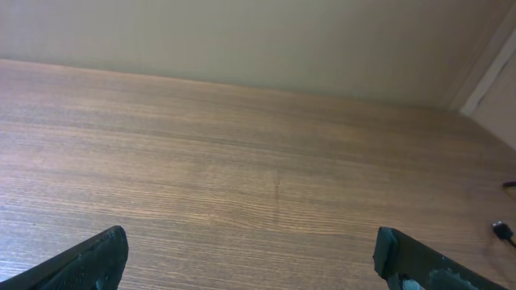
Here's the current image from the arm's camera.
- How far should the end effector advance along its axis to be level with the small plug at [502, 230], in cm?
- Something like 17.0 cm.
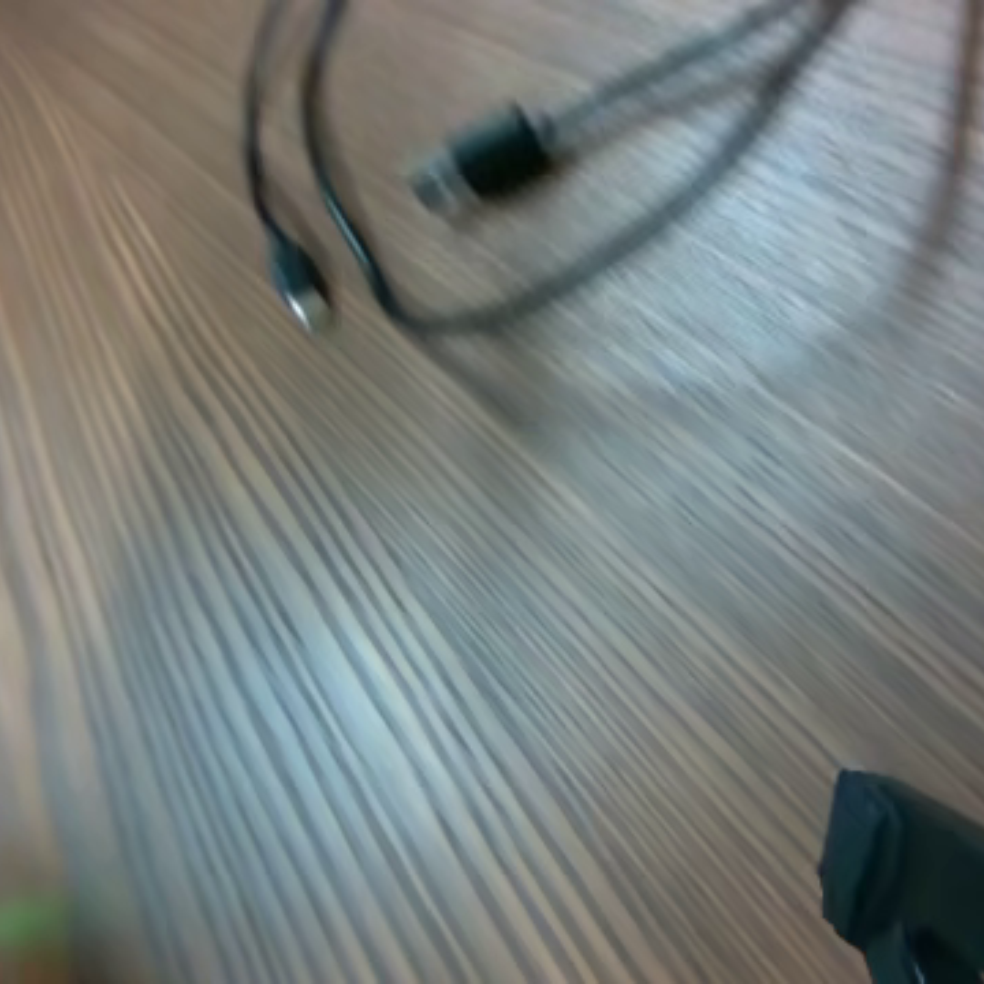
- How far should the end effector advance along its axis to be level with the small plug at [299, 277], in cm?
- Something like 15.4 cm.
